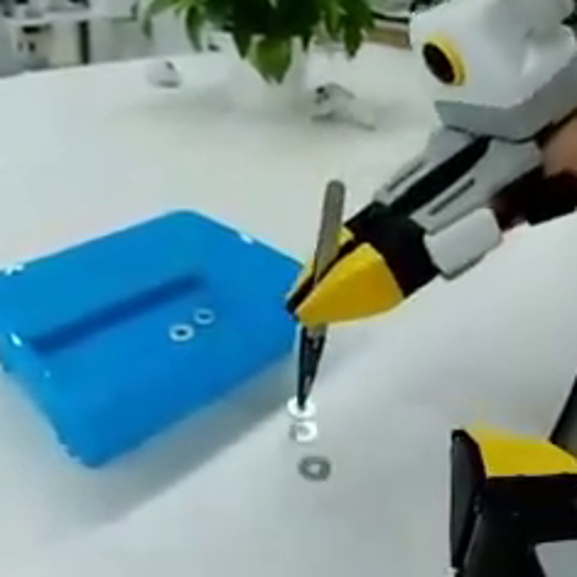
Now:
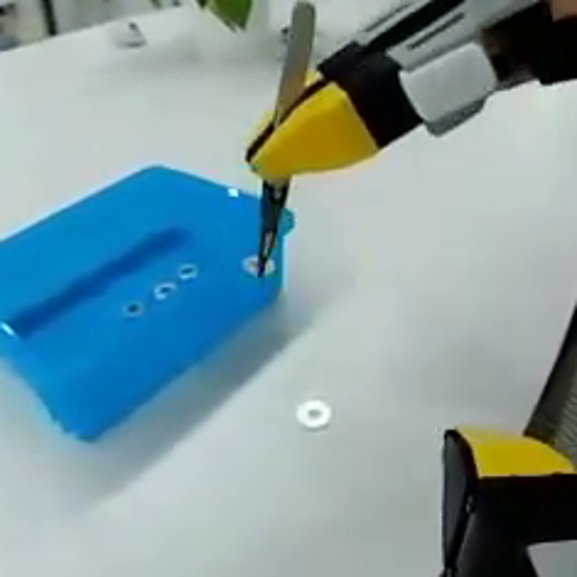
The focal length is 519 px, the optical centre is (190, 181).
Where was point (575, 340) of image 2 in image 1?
[571, 418]
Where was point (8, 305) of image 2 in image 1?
[28, 325]
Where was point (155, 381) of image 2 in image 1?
[167, 418]
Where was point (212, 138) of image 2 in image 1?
[239, 188]
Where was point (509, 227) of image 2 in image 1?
[517, 306]
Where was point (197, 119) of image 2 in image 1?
[226, 167]
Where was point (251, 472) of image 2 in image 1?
[250, 514]
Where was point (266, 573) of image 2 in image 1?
out of view
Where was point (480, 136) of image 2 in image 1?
hidden
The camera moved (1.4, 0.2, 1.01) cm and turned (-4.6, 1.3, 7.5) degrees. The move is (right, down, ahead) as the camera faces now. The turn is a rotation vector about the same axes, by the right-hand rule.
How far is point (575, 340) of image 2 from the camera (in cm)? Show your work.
In image 1: (571, 418)
Lens distortion: too large to triangulate
Depth by eye ≈ 23.2 cm
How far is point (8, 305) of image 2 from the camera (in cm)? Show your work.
In image 1: (28, 325)
Lens distortion: too large to triangulate
Depth by eye ≈ 29.5 cm
